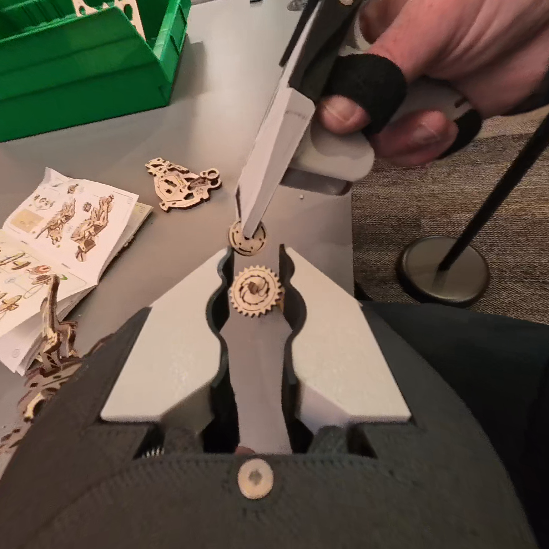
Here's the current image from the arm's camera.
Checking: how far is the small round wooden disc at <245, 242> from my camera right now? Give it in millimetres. Approx. 149 millimeters
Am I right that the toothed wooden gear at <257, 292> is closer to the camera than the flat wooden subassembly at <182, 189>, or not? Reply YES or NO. YES
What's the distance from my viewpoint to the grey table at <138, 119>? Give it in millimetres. Approx. 353 millimeters
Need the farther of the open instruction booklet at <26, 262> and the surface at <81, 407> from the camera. The open instruction booklet at <26, 262>
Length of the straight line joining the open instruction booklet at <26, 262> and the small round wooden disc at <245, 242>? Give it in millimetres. Approx. 241 millimeters
